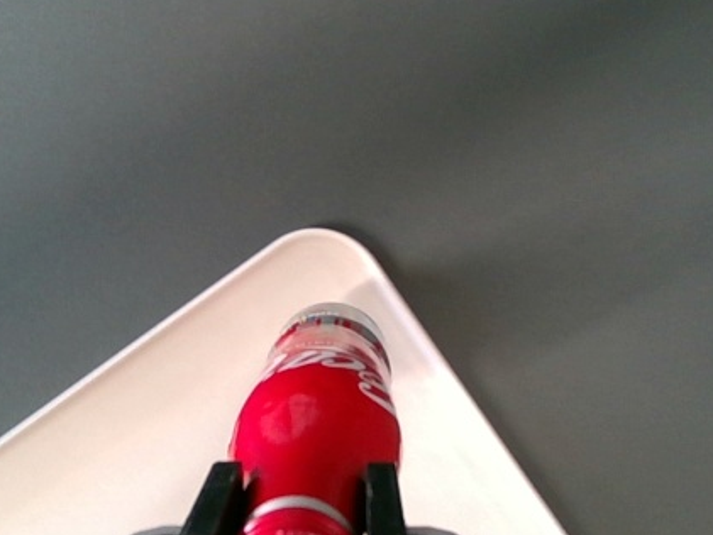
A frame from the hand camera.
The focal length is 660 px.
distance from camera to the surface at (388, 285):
32.5 cm
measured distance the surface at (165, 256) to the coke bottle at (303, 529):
24.2 cm
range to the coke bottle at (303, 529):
11.9 cm
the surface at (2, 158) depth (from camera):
33.9 cm
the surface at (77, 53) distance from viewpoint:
33.3 cm
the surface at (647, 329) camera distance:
32.6 cm
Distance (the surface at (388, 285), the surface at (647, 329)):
13.0 cm
